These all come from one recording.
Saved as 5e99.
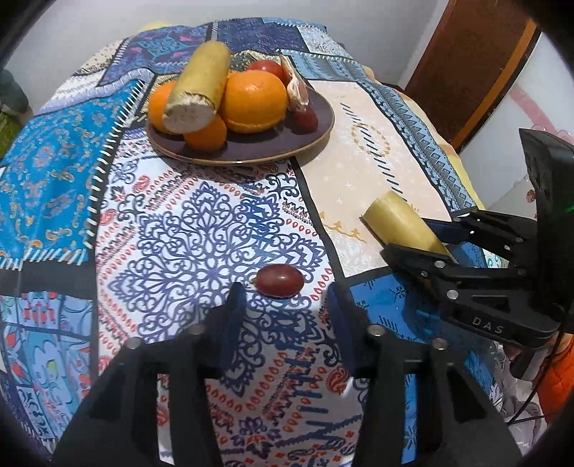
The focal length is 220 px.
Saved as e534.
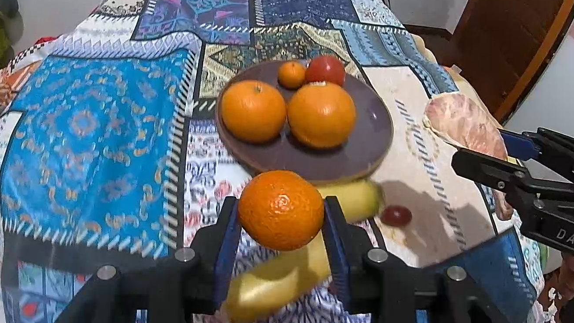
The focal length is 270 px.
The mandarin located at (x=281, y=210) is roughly 0.04 m across.
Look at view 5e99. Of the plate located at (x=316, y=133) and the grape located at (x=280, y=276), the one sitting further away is the plate.
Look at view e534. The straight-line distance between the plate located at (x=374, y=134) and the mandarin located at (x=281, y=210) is 0.21 m.
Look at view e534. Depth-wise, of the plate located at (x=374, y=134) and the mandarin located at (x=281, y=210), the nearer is the mandarin.
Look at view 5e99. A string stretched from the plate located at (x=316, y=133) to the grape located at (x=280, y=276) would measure 0.13 m.
